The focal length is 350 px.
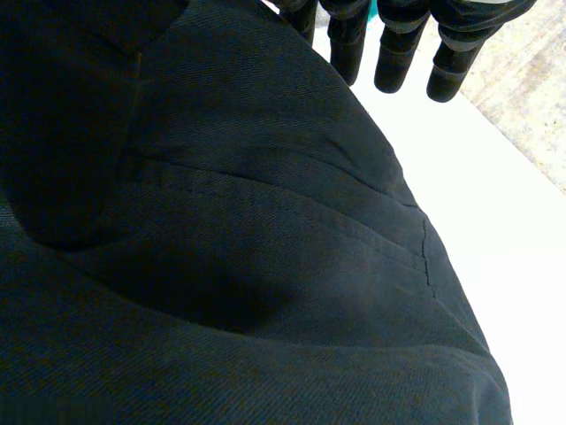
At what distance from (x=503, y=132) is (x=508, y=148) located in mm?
64

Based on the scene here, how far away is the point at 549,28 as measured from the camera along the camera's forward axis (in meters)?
0.561

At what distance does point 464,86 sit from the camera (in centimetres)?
66.6

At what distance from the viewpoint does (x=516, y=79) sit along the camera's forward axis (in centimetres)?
60.4

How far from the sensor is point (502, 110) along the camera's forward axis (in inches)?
24.66

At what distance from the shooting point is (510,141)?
0.624 meters

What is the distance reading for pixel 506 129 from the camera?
62.8 cm

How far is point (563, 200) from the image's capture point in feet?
1.763

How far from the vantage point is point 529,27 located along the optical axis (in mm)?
578

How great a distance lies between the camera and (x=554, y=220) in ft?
1.498

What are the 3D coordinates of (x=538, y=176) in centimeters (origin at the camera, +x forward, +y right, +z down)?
(56.2, 42.1, -5.4)

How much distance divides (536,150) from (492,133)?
8.9 centimetres

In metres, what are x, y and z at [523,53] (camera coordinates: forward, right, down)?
(0.590, 0.417, -0.267)

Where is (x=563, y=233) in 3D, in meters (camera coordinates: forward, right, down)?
(0.439, 0.361, 0.030)
